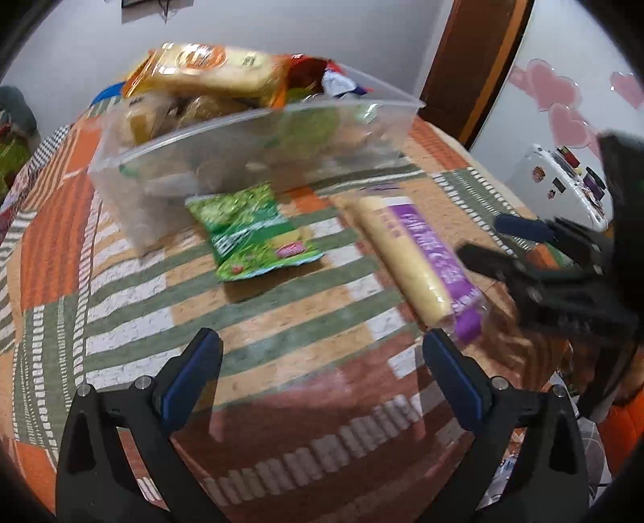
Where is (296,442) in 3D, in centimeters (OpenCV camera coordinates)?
(-1.1, 7.7, 8.3)

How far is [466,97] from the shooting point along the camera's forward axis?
1360 millimetres

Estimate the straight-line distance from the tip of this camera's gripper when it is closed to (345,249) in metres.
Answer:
0.05

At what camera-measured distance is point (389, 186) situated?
0.20 metres

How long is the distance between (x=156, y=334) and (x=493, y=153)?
131.4cm

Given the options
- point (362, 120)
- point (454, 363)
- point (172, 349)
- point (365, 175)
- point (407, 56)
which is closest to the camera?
point (454, 363)

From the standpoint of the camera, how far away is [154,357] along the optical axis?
9.9 centimetres

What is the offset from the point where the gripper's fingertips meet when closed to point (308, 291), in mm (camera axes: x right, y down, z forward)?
(-7, -18, 0)

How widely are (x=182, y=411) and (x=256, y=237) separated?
90 millimetres

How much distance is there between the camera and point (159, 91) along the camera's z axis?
9.5cm

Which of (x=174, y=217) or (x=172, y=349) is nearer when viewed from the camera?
(x=172, y=349)

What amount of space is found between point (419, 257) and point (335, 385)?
3.11 inches

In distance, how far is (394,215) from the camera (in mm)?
146

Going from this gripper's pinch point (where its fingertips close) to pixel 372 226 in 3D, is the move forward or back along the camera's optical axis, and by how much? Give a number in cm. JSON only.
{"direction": "forward", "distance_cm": 2.1}

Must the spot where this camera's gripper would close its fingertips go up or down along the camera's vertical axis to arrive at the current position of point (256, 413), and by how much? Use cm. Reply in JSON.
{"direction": "down", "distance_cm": 3.2}

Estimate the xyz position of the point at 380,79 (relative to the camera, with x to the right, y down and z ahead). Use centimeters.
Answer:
(46.5, -146.3, 156.6)

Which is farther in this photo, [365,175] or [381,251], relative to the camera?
[365,175]

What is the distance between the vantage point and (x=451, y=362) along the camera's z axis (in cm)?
7.8

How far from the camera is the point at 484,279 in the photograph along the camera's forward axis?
14.8 cm

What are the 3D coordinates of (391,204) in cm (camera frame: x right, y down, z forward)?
(4.4, -3.5, 15.2)

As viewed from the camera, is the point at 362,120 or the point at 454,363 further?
the point at 362,120

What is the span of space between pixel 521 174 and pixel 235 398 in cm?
92.9

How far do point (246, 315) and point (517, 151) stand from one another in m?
1.22

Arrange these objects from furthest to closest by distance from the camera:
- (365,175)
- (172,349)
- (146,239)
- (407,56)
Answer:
(407,56)
(365,175)
(146,239)
(172,349)

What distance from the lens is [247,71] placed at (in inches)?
4.09

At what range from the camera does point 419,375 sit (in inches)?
4.25

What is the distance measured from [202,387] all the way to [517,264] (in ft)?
0.53
